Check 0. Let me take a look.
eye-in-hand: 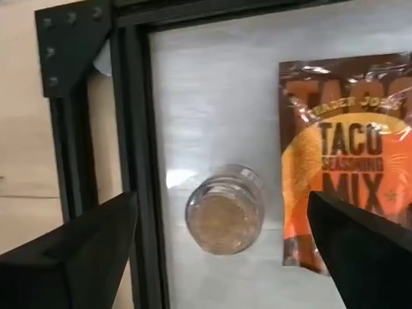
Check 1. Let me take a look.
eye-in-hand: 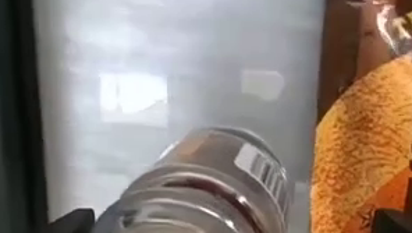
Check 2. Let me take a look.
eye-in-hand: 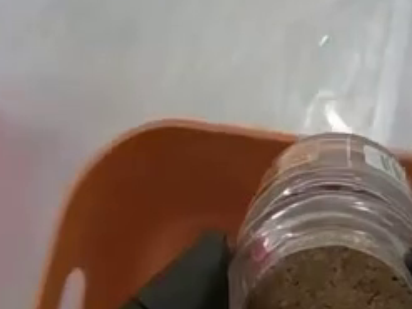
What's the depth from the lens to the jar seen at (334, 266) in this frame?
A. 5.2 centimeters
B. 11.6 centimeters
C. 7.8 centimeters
C
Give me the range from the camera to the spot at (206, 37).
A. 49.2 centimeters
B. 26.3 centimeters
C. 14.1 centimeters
B
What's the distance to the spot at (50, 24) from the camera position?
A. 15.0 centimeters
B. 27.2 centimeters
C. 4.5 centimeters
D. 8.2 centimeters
B
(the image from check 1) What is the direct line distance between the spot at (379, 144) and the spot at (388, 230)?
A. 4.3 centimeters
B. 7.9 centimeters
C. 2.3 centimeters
C
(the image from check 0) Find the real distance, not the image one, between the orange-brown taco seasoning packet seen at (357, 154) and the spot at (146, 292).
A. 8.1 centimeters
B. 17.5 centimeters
B
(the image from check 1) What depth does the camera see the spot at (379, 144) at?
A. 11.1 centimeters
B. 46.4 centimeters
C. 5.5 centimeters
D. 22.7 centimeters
A
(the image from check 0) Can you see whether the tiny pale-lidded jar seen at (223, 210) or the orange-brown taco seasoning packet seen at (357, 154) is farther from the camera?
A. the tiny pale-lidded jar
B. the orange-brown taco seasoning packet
B
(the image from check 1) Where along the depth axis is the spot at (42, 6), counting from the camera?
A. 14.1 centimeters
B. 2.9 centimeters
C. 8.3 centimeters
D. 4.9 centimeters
A
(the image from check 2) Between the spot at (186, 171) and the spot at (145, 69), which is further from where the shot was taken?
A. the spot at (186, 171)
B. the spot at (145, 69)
B
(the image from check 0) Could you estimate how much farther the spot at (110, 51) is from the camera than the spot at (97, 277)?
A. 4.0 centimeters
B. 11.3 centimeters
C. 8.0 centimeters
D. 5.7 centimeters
B
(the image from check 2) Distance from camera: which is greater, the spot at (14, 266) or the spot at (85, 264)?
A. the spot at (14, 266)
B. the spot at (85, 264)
A
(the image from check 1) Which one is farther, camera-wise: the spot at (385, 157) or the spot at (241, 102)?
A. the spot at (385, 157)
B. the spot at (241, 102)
B
